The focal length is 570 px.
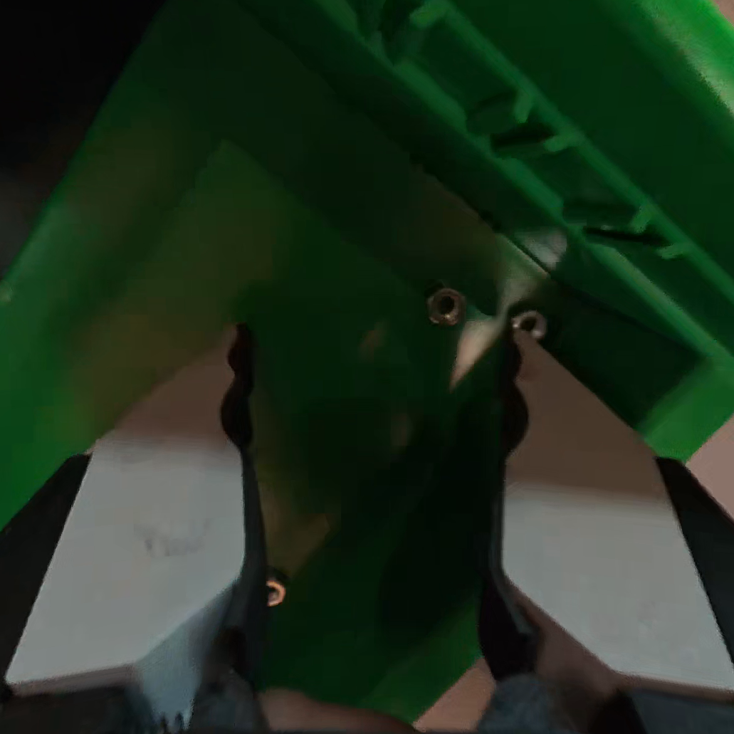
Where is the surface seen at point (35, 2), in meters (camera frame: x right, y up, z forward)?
(-0.052, 0.057, 0.092)

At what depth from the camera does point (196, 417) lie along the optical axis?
99mm

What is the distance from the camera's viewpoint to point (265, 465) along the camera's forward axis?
0.17 meters

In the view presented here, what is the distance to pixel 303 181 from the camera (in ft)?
0.48

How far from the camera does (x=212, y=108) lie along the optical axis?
14.1cm

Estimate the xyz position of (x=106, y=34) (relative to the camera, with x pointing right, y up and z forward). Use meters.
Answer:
(-0.052, 0.067, 0.119)

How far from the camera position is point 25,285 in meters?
0.15

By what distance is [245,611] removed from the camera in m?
0.07

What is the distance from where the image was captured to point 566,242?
11.6 cm

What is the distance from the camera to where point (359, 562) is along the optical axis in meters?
0.19

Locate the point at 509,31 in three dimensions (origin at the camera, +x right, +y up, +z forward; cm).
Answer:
(1.6, 3.8, 6.6)

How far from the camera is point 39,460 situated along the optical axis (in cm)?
16.8

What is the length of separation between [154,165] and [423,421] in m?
0.10
